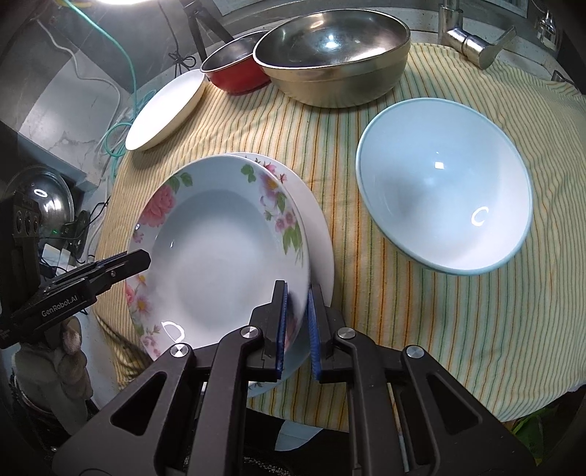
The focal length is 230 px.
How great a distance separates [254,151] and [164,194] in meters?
0.096

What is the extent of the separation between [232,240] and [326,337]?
11.6 centimetres

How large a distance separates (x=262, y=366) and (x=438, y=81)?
11.29 inches

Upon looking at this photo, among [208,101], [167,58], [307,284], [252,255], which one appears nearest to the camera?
[307,284]

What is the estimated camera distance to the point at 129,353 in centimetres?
23.2

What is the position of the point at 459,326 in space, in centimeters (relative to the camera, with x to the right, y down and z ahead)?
(11.4, 6.5, 11.5)

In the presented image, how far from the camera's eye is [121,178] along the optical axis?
30.7cm

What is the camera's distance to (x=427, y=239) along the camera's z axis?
0.133m

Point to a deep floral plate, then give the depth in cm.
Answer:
(219, 249), 17.4 cm

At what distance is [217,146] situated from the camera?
23.1 cm

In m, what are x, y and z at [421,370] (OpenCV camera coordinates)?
(0.041, 0.044, 0.054)

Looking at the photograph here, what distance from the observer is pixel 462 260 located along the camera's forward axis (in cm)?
8.9

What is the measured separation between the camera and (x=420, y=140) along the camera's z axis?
4.87 inches

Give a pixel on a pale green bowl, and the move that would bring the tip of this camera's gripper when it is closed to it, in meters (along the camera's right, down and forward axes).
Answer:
(443,208), offset (0.103, -0.053, 0.003)

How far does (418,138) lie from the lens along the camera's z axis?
0.123 metres

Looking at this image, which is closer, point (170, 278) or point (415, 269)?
point (415, 269)

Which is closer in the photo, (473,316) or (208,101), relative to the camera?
(473,316)

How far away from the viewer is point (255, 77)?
217 mm

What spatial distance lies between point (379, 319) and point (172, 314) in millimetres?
167
